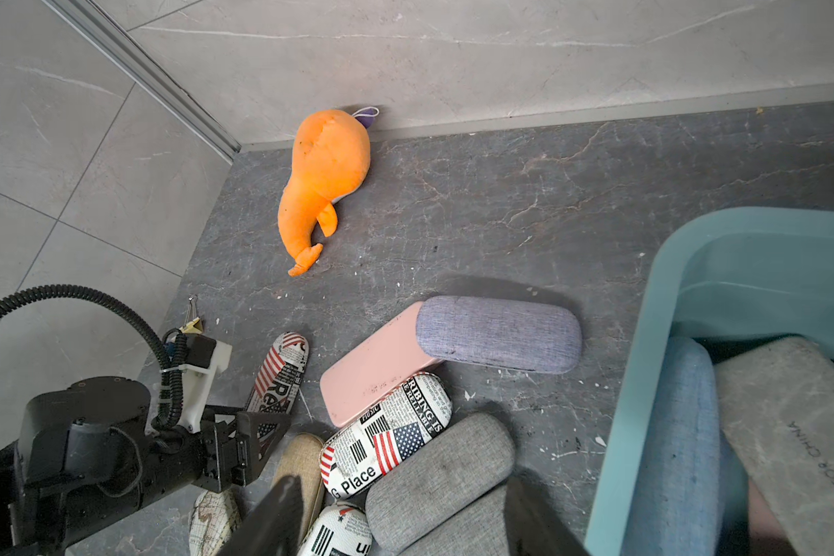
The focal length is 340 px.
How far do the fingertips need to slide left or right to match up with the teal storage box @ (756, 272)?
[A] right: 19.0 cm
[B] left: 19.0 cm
A
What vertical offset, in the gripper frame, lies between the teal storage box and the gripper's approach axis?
up: 1.5 cm
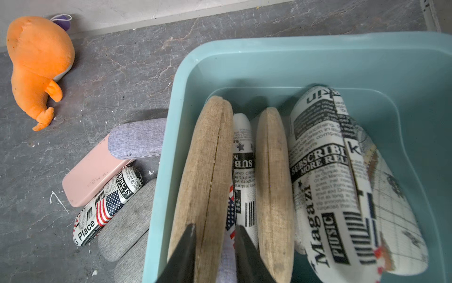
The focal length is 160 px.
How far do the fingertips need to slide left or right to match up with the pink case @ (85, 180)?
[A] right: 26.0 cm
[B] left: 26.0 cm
B
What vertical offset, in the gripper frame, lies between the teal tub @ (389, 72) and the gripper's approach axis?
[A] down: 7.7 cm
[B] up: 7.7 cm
B
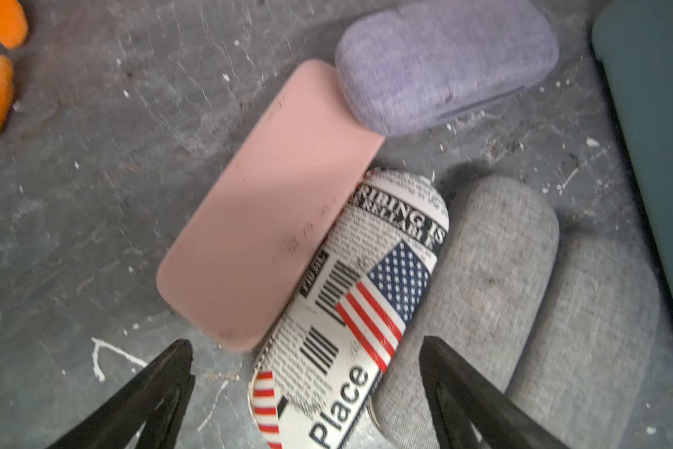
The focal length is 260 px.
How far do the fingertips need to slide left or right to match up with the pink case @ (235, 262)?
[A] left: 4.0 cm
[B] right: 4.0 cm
A
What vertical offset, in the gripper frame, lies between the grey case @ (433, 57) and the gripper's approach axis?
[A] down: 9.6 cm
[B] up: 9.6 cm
B
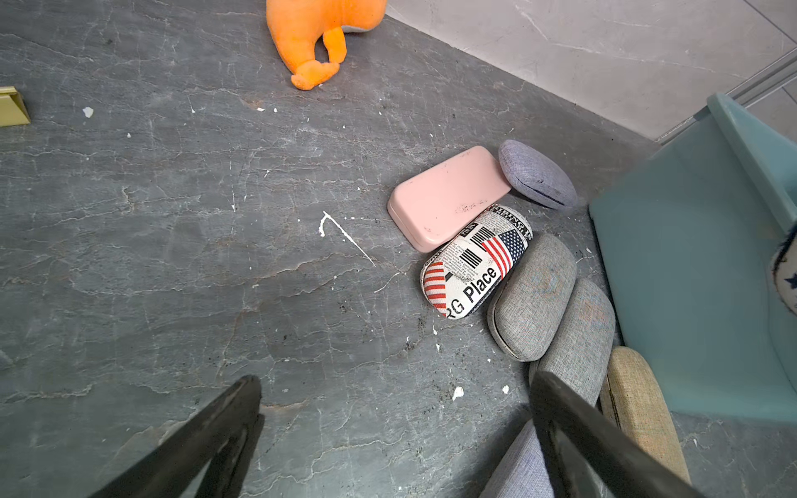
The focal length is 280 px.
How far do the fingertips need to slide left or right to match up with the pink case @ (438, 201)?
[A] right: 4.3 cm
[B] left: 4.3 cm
A
